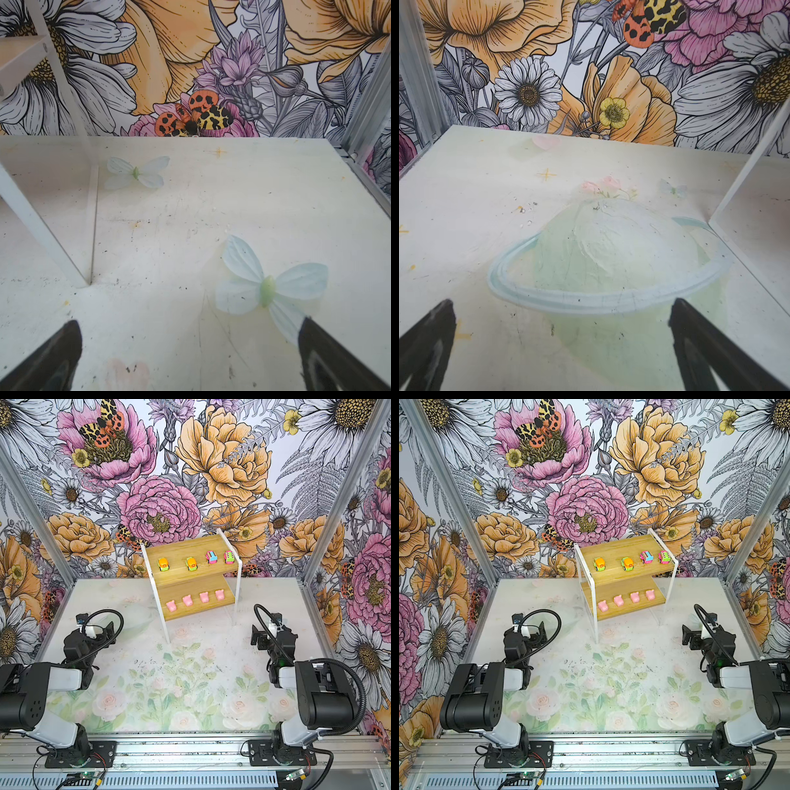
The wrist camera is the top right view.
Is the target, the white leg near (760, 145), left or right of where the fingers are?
It's right for the white leg near (760, 145).

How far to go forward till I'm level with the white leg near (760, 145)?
15 cm.

